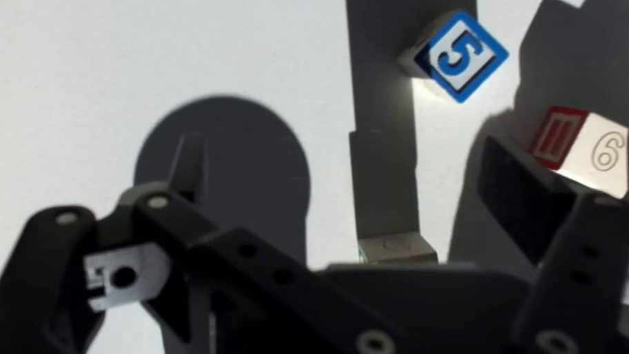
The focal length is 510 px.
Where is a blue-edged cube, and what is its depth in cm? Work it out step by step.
Pixel: (456, 55)
Endpoints: (426, 84), (482, 27)
Span in pixels = √((482 - 426)² + (84 - 27)²) = 80 px
Physical span ≈ 3.2 cm
Distance = focal length · physical span / span in pixels = 510 · 3.2 / 80 = 20.4 cm
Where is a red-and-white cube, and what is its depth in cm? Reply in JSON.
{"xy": [579, 147], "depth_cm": 21.7}
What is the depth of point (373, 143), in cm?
24.9
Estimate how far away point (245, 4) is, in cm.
24.5
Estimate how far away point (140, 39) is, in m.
0.25
